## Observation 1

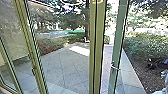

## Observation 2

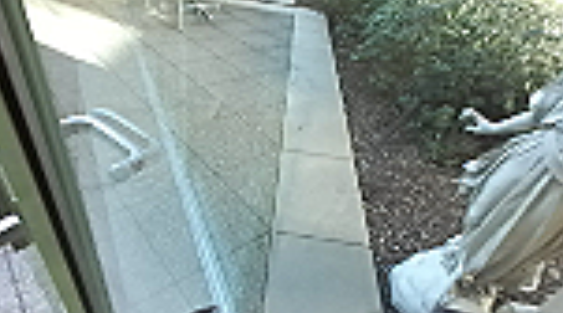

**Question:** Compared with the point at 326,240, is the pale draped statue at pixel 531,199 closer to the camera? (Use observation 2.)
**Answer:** yes

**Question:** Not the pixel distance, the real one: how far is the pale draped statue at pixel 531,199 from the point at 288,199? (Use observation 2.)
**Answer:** 92 cm

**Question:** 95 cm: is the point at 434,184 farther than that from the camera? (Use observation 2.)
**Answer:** yes

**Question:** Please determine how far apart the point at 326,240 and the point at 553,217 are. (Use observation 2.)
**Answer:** 77 cm

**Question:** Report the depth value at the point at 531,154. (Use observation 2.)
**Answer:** 88 cm

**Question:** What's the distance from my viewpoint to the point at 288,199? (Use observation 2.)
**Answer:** 156 cm

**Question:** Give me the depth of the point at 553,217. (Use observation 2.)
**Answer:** 90 cm

